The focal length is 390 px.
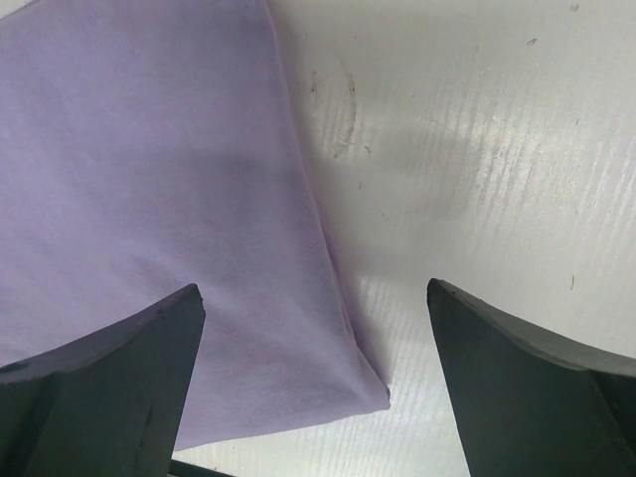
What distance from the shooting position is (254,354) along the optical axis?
0.702 ft

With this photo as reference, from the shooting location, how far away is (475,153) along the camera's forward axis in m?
0.164

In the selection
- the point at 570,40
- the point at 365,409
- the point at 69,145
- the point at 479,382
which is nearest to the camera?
the point at 479,382

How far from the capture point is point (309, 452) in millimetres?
229

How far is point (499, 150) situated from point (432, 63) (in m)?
0.046

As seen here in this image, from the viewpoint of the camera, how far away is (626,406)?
54 mm

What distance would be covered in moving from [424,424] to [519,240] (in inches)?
4.36

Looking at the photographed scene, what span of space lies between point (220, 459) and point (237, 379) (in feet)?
0.208

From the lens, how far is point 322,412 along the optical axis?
22.0 cm

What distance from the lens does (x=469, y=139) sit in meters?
0.163

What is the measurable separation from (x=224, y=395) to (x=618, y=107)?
0.236 metres

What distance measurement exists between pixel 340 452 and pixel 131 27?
0.242 meters

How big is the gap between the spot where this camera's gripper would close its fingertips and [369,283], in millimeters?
50

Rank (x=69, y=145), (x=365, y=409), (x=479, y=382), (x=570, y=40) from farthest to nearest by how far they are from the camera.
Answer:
(x=365, y=409) > (x=69, y=145) > (x=570, y=40) > (x=479, y=382)

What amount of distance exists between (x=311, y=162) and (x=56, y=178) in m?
0.130

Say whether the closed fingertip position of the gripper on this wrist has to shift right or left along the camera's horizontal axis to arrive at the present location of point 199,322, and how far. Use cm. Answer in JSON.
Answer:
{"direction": "left", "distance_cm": 4.2}

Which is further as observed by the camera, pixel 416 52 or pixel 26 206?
pixel 26 206

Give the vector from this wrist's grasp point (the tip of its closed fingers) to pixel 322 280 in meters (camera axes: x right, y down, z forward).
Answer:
(0.005, 0.003, 0.046)

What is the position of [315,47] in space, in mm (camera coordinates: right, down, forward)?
(0, -81, 164)

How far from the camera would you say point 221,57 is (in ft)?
0.554

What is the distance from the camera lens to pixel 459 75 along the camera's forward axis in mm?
157

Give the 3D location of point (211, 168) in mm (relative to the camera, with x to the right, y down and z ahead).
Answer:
(-49, -34, 184)

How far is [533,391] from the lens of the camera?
0.077m

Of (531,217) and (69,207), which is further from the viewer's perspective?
(69,207)

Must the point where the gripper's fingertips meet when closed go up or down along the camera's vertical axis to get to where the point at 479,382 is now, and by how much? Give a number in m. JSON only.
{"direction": "down", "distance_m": 0.021}

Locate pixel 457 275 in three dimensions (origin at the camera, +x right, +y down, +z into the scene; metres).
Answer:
(0.066, 0.017, 0.181)
